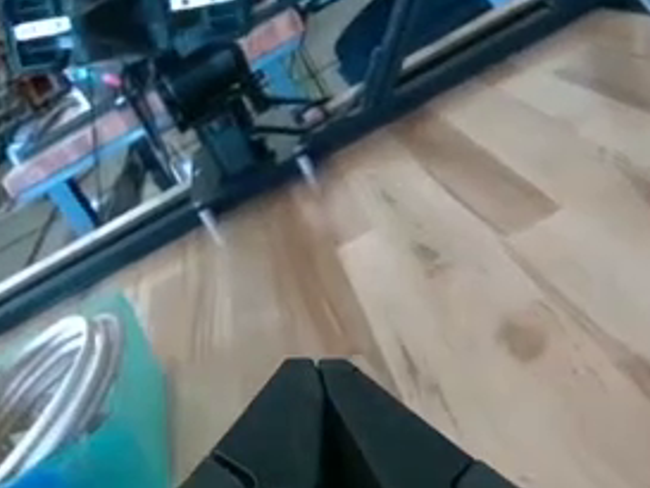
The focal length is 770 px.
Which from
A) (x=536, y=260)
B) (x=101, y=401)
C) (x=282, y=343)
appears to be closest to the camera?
(x=101, y=401)

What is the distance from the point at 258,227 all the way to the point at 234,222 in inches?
2.06

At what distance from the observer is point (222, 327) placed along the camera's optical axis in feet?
1.82

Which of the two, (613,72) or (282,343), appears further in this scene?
(613,72)

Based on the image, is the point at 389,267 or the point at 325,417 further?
the point at 389,267

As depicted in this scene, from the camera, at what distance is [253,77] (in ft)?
2.46

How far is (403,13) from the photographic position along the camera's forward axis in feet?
2.46

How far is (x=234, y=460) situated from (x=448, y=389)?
0.32 metres

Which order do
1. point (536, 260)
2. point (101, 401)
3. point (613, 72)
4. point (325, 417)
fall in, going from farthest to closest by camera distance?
point (613, 72) > point (536, 260) > point (101, 401) > point (325, 417)

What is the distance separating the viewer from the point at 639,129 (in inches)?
20.39

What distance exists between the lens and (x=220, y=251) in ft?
2.25

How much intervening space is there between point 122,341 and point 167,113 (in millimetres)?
352

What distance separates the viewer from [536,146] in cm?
56.6

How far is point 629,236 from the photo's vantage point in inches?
16.63

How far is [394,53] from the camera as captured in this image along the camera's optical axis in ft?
2.48

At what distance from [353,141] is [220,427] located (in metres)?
0.40

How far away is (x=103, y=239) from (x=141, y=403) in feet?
1.41

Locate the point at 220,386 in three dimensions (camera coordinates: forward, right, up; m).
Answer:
(0.483, -0.067, -0.091)

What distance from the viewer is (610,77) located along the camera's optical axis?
1.999ft

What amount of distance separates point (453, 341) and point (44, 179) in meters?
1.60

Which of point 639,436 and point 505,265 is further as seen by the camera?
point 505,265

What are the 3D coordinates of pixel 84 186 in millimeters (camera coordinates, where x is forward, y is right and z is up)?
(1920, -613, 145)

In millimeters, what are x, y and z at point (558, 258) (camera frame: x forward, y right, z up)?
(435, 126, -8)
